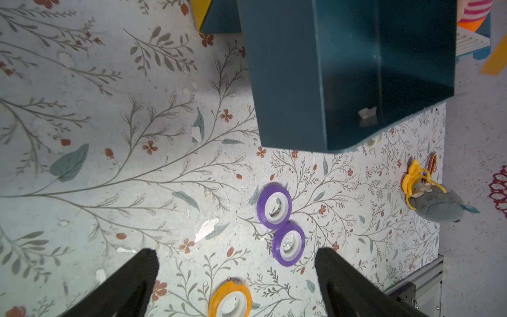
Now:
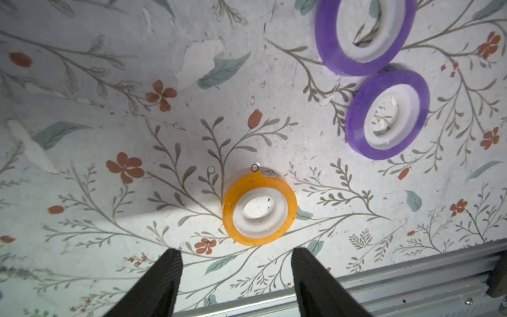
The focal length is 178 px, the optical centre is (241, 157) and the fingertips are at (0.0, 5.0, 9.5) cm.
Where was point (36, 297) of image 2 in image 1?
out of view
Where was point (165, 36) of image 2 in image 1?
[194, 219]
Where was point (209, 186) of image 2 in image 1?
[203, 295]
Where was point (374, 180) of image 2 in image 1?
[289, 276]
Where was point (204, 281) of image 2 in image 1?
out of view
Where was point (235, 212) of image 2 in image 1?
[217, 311]
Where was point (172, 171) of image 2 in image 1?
[183, 288]
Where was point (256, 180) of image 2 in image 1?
[230, 287]
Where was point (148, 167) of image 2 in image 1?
[170, 287]
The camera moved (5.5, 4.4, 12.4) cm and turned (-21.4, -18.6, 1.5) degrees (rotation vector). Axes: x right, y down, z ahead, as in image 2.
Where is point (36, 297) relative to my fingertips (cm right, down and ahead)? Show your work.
In image 1: out of view, so can't triangulate
Depth ≈ 13.2 cm
Right of the camera ≈ -15.3 cm
Down from the camera ≈ 9.9 cm
From the fingertips = (right, down, depth) − fingertips = (-15.3, 9.9, 13.2) − (0.0, 5.0, 9.5) = (-15.3, 4.9, 3.7) cm
Between the fingers? no
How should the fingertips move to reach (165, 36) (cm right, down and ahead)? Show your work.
In image 1: (194, 219)
Lens distortion: small, but non-square pixels can throw off triangulation
Depth ≈ 9.0 cm
Right of the camera ≈ -3.8 cm
Down from the camera ≈ -5.7 cm
From the fingertips = (right, down, depth) − fingertips = (-3.8, -5.7, 9.0) − (0.0, 5.0, 9.5) = (-3.8, -10.7, -0.5) cm
Between the fingers? no
